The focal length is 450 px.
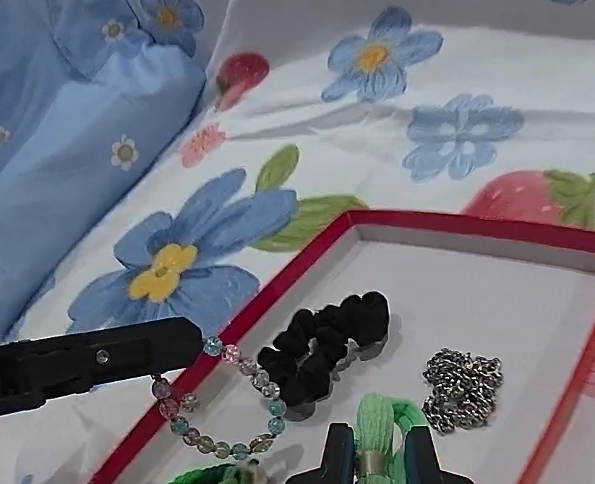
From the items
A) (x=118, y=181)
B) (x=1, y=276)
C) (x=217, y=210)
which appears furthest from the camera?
(x=118, y=181)

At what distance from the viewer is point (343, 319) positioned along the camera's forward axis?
252 mm

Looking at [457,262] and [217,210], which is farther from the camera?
[217,210]

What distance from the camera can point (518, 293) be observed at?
22.4 centimetres

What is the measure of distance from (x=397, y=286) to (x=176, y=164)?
0.428 meters

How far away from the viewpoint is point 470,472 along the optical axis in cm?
15.8

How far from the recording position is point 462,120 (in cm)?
36.6

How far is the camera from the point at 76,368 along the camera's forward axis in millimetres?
124

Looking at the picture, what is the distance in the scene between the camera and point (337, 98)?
18.89 inches

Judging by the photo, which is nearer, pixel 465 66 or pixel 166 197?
pixel 465 66

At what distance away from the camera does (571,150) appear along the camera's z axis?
0.279m

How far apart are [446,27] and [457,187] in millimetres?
211

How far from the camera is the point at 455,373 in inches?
7.70

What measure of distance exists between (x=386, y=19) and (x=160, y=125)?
0.372m

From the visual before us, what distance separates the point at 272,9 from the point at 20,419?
0.558 meters

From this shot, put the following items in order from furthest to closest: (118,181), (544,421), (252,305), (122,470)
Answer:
(118,181) → (252,305) → (122,470) → (544,421)

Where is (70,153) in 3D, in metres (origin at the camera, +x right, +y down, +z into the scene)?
(-0.342, -0.143, 0.601)

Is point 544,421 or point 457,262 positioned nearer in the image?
point 544,421

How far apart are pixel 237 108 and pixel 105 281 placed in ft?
0.970

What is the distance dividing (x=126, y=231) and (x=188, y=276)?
0.199 meters

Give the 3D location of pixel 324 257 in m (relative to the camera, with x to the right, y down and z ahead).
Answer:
(0.020, 0.012, 0.333)

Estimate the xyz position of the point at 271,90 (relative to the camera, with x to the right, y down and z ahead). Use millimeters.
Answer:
(-40, -206, 581)

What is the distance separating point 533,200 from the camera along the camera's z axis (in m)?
0.267
